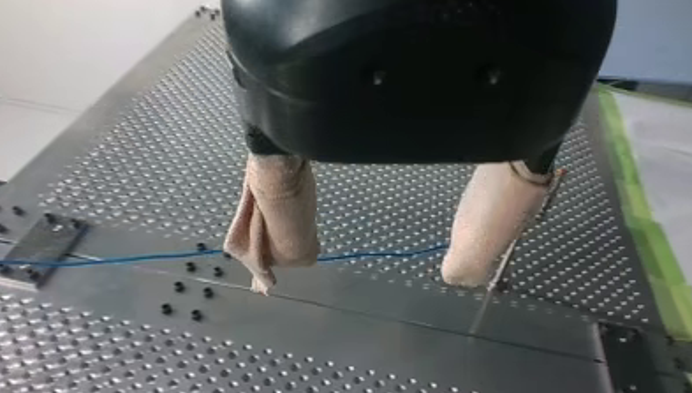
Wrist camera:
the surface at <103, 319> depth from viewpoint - 52cm
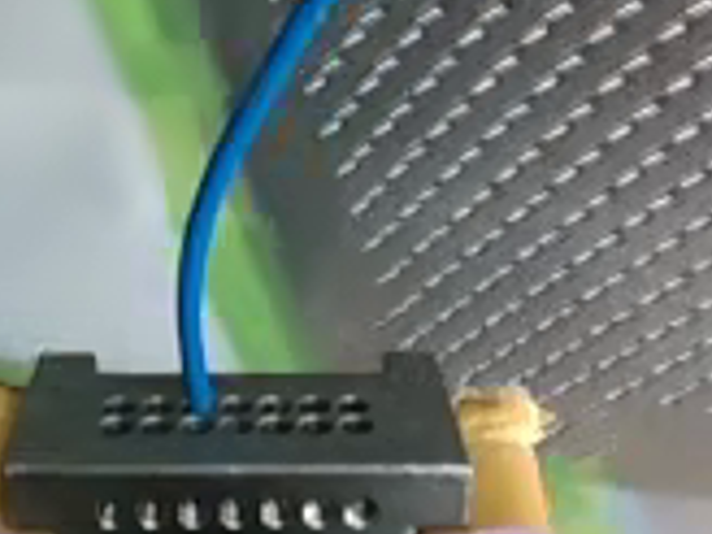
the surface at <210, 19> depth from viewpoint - 44cm
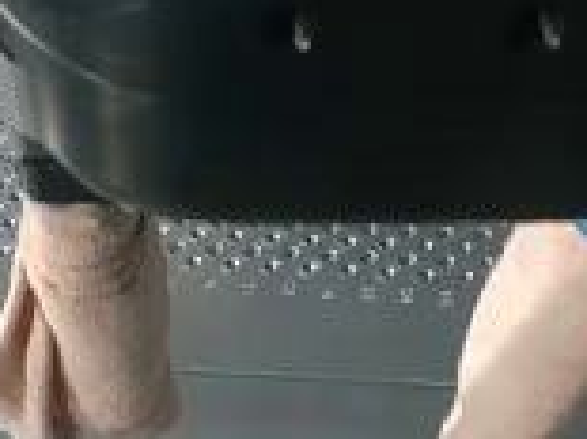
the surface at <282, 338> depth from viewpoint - 56cm
